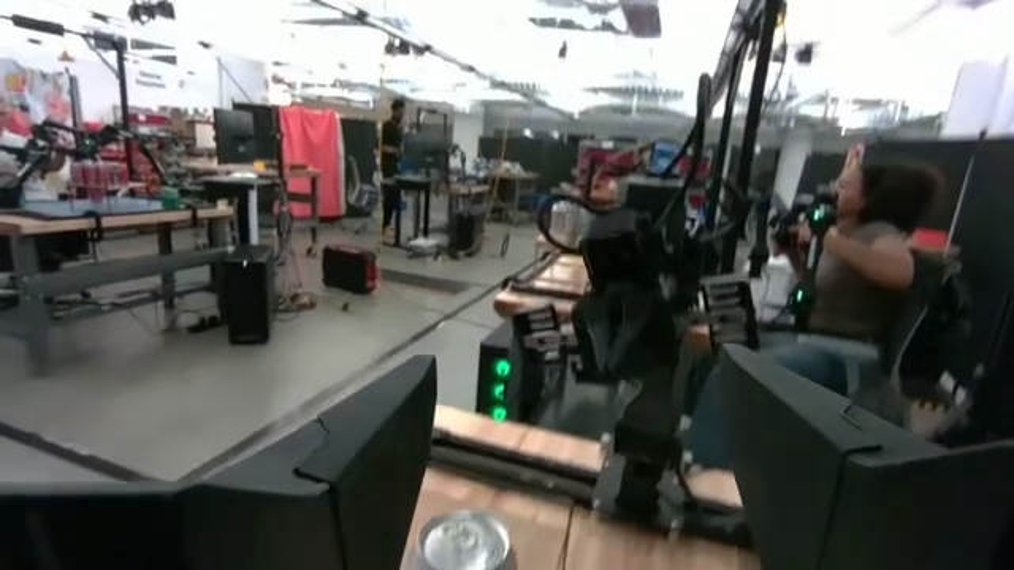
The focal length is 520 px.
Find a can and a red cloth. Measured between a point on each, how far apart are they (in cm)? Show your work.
Can: pixel (463, 543), depth ≈ 29.2 cm
Red cloth: pixel (311, 136), depth ≈ 577.8 cm
Offset across the image ≈ 290.1 cm
Depth offset = 577.8 − 29.2 = 548.6 cm
Straight-line distance = √(offset across the image² + depth offset²) = √(290.1² + 548.6²) = 620.6 cm
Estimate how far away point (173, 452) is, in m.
2.187
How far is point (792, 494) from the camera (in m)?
0.076
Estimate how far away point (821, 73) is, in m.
4.724
